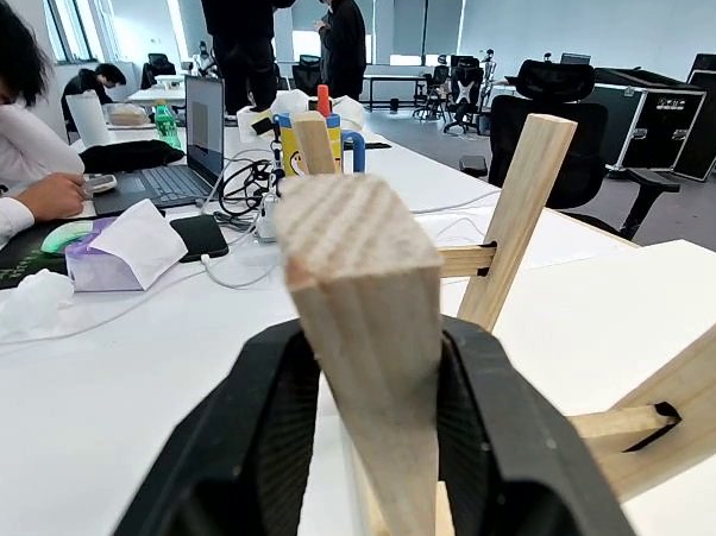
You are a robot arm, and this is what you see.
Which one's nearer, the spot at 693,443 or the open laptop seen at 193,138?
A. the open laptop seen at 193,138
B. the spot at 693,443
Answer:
B
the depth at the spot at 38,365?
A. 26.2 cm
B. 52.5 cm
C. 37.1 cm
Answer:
C
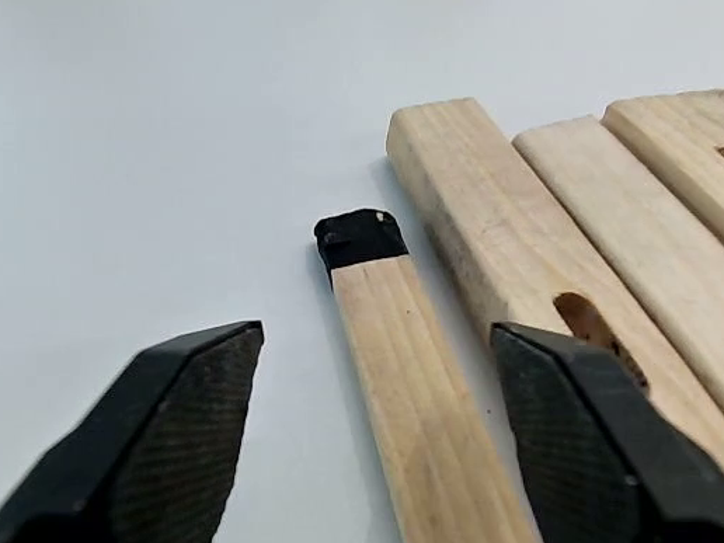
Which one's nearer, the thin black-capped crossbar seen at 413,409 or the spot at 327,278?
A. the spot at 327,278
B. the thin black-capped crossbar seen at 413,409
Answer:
B
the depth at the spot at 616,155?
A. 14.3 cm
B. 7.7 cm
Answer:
A
